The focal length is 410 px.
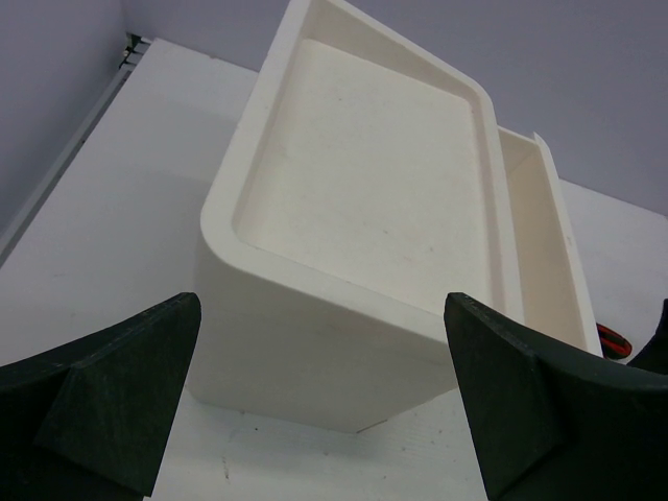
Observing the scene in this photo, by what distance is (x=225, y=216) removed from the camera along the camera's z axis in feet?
0.593

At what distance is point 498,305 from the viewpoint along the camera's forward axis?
24.7cm

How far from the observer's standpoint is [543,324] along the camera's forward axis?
1.074 feet

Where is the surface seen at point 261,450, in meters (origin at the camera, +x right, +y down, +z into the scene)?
(-0.071, 0.184, 0.384)

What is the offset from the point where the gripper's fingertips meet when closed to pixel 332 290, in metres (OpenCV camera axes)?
(0.004, 0.000, 0.040)

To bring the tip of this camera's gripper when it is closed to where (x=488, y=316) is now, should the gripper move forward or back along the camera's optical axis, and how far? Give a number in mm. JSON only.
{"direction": "back", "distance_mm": 35}

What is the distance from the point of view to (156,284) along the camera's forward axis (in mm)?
433

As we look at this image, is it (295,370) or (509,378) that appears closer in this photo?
(509,378)

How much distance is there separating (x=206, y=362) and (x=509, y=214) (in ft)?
0.781

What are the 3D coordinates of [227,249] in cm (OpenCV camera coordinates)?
(-4.7, -0.3, 17.4)

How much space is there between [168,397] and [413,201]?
19.8 cm

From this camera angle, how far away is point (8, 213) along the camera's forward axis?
1.443 feet

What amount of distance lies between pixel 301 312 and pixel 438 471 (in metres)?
0.325

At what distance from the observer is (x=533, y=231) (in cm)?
37.3

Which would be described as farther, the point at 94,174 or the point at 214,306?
the point at 94,174

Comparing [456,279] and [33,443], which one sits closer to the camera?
[33,443]

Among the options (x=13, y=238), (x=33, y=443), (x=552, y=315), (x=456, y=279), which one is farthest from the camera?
(x=13, y=238)

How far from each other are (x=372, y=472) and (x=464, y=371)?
1.080ft

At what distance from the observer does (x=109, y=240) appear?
0.442 m

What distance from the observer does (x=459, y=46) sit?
604 millimetres

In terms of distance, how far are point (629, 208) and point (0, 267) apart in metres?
1.020

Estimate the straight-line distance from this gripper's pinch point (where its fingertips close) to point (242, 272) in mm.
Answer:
45

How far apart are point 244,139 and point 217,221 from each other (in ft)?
0.173

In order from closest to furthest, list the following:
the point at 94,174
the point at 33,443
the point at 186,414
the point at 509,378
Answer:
1. the point at 33,443
2. the point at 509,378
3. the point at 186,414
4. the point at 94,174

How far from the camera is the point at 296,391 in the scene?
0.309 meters

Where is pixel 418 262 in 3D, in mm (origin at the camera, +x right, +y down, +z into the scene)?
(49, 4, 247)

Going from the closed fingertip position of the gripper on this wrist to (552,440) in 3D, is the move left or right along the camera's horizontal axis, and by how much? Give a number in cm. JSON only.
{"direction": "right", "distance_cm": 4.7}
